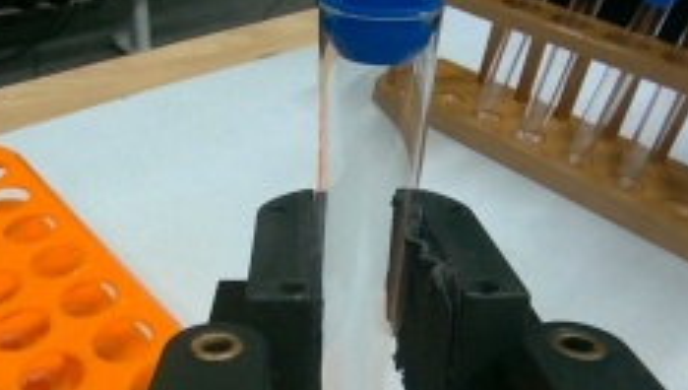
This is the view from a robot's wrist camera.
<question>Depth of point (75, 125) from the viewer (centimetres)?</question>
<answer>37.4 centimetres.</answer>
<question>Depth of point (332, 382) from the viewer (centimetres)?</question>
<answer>8.8 centimetres.</answer>
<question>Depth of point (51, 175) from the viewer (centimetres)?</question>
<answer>33.2 centimetres.</answer>
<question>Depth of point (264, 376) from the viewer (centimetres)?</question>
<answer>6.5 centimetres.</answer>
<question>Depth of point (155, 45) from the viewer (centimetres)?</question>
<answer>195.9 centimetres.</answer>
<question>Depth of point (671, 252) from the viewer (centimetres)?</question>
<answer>33.8 centimetres.</answer>
